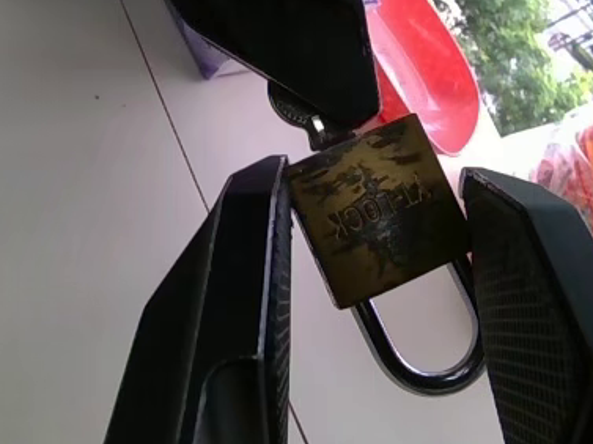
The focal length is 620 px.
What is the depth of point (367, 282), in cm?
9.9
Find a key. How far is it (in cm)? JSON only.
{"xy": [293, 109], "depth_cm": 10.0}
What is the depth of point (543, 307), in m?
0.07
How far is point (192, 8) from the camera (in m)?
0.09
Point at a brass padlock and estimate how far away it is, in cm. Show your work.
Position in the image: (379, 210)
Endpoints: (346, 140), (408, 281)
Apparent size = √((408 - 346)² + (281 - 140)²) = 154 px
Real size ≈ 2.5 cm
Distance from the camera = focal length × real size / apparent size = 620 × 2.5 / 154 = 10.1 cm
